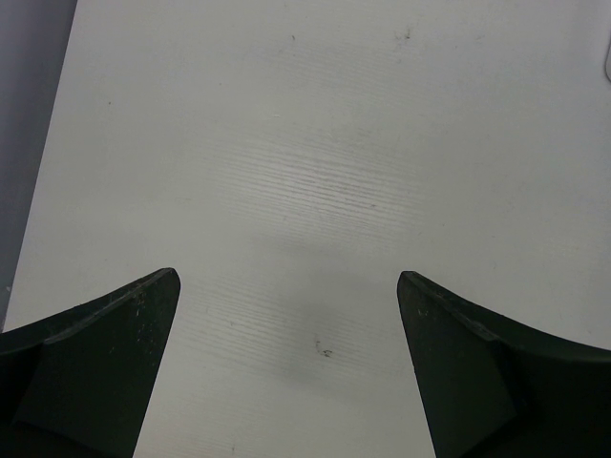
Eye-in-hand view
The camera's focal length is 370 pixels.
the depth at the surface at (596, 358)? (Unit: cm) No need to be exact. Around 6 cm.
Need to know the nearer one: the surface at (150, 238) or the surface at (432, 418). The surface at (432, 418).
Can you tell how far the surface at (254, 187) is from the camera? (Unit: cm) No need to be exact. Around 32 cm.
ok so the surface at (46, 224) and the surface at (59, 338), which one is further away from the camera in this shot The surface at (46, 224).
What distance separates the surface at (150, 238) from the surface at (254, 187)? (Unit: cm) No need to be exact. Around 10 cm.
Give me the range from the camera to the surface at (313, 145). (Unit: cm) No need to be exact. Around 31 cm.
